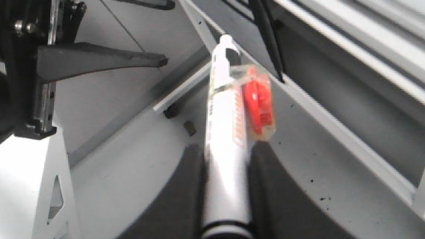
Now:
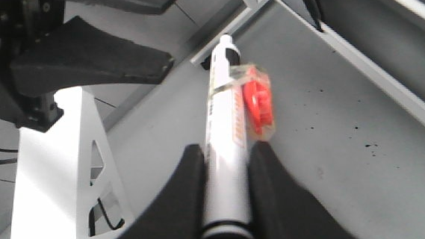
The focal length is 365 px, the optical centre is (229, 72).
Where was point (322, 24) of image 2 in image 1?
[284, 76]
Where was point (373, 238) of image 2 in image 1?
out of view
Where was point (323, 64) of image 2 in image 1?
[282, 117]
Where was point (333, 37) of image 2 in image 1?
[294, 88]
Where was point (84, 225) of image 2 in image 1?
out of view
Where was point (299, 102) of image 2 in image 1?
hidden
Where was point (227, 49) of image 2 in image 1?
moved
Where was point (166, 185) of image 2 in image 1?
on the gripper
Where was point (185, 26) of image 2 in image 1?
[150, 73]
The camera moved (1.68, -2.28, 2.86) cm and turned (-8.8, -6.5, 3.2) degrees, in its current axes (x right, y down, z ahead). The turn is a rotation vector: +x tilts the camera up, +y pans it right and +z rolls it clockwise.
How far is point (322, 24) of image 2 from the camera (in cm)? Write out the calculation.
In image 1: (284, 76)
Lens distortion: small
Corrected for the turn = (284, 76) rotated by (8.8, 6.5, -3.2) degrees = (327, 15)
Parallax in y = 15 - 24 = -9 px, too small to triangulate
Estimated depth ≈ 69.3 cm
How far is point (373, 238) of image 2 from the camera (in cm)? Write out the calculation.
In image 1: out of view, so can't triangulate
Estimated depth ≈ 93.7 cm
